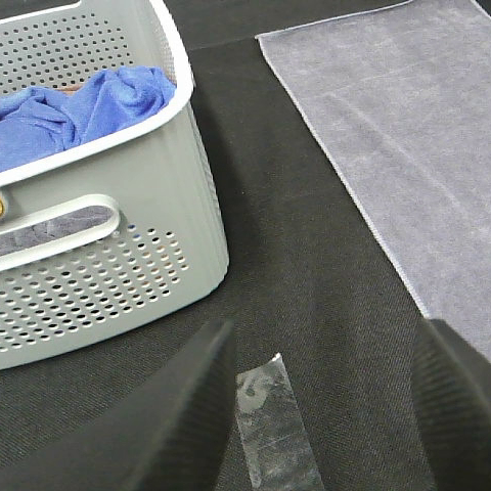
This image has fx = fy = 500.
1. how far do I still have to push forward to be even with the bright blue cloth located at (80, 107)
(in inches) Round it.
15
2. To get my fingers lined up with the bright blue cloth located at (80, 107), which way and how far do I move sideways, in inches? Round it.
9 left
